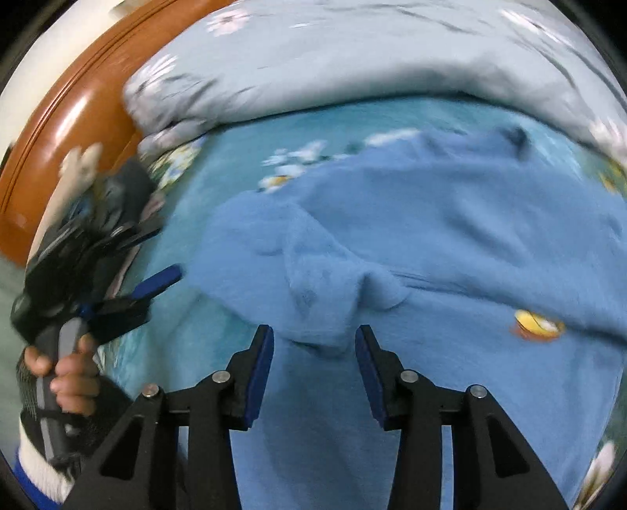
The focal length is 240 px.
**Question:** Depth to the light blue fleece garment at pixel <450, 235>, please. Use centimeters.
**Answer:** 15.1 centimeters.

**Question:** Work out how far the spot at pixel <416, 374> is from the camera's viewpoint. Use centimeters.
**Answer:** 7.2 centimeters.

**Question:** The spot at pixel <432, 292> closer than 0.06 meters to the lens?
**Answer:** No.

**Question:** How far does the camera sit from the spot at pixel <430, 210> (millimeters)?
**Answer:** 161 millimeters.

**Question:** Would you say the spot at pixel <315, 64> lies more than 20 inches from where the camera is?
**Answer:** No.

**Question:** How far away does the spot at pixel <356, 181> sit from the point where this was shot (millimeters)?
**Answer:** 188 millimeters.

